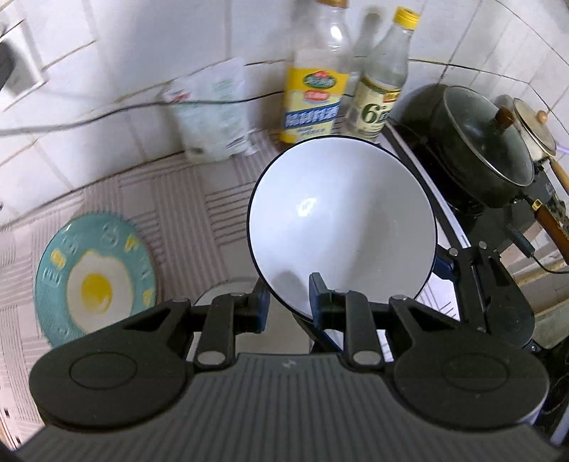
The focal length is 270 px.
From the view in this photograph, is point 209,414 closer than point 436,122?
Yes

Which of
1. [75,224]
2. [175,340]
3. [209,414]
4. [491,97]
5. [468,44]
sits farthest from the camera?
[491,97]

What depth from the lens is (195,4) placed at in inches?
8.72

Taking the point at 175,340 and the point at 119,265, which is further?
the point at 119,265

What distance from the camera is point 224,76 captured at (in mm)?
293

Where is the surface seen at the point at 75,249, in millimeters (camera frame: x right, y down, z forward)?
(-297, 35, 280)

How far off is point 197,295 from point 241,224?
0.112 m

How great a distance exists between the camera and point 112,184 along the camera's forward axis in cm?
35.9

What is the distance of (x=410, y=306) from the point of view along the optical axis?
85 millimetres

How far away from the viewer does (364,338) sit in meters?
0.068

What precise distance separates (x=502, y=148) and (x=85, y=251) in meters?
0.715

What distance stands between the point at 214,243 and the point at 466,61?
661 millimetres

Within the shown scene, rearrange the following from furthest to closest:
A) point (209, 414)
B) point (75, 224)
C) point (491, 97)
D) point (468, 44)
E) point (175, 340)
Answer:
point (491, 97), point (468, 44), point (75, 224), point (175, 340), point (209, 414)

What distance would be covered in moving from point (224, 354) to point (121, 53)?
357mm

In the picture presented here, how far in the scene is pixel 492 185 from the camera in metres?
0.365

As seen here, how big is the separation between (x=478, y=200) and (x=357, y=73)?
1.057 feet

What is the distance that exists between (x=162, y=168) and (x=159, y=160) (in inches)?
0.89

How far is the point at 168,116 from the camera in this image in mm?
338

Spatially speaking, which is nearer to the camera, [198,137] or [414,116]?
[198,137]

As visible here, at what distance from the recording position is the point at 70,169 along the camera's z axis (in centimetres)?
32.5

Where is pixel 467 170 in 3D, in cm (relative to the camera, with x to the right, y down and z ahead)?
(30.8, -9.4, 38.2)

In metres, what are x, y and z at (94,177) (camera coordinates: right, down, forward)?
(-0.329, -0.079, 0.357)

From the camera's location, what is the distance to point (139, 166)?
0.380 metres
